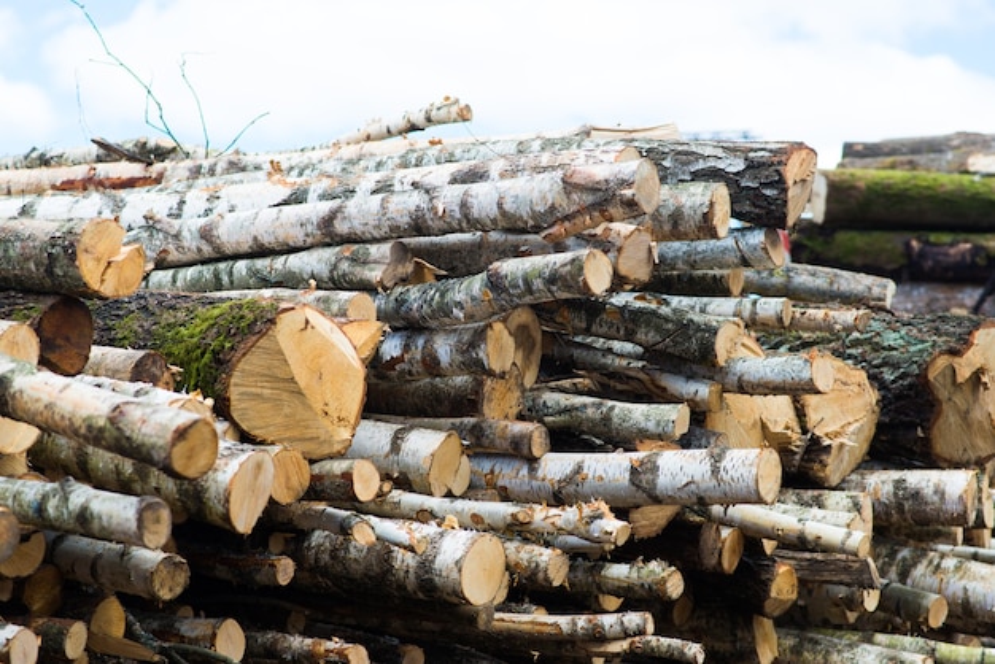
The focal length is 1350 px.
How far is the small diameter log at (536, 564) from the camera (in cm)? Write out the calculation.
Edges: (505, 556), (569, 572)
Actual size ≈ 25.3 cm
Apparent size = √((569 − 505)² + (572 − 556)²) = 66 px
Depth = focal length × actual size ÷ apparent size = 1350 × 25.3 ÷ 66 = 517.5 cm
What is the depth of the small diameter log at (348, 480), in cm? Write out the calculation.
Edges: (309, 478), (381, 482)
Actual size ≈ 26.2 cm
Apparent size = √((381 − 309)² + (482 − 478)²) = 72 px
Depth = focal length × actual size ÷ apparent size = 1350 × 26.2 ÷ 72 = 491.2 cm
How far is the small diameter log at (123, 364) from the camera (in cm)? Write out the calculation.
Edges: (88, 359), (173, 374)
Actual size ≈ 31.8 cm
Apparent size = √((173 − 88)² + (374 − 359)²) = 86 px
Depth = focal length × actual size ÷ apparent size = 1350 × 31.8 ÷ 86 = 499.2 cm
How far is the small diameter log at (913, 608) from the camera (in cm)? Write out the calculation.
Edges: (880, 596), (948, 615)
Actual size ≈ 36.8 cm
Apparent size = √((948 − 880)² + (615 − 596)²) = 71 px
Depth = focal length × actual size ÷ apparent size = 1350 × 36.8 ÷ 71 = 699.7 cm
